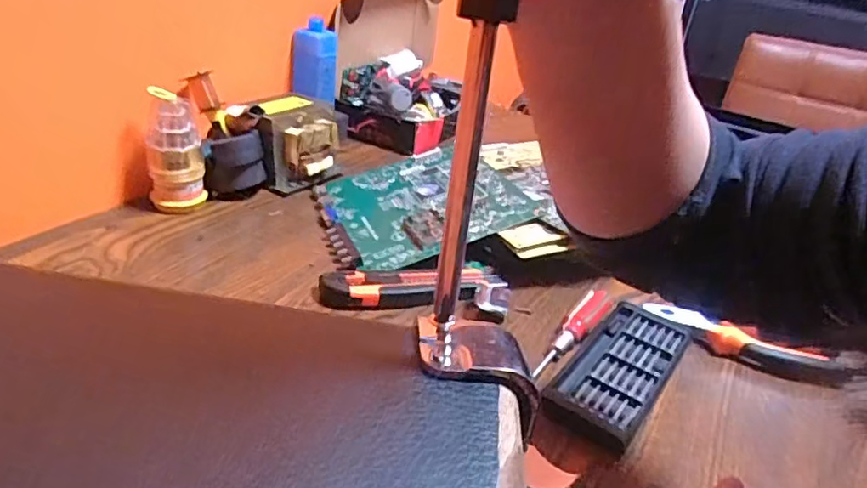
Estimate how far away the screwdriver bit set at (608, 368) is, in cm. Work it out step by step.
Endpoints: (649, 312), (579, 433)
Actual span ≈ 10.6 cm
Span in the image = √((649 − 579)² + (433 − 312)²) = 140 px
Focal length ≈ 610 px
Distance = focal length × actual span / span in the image = 610 × 10.6 / 140 = 46.2 cm
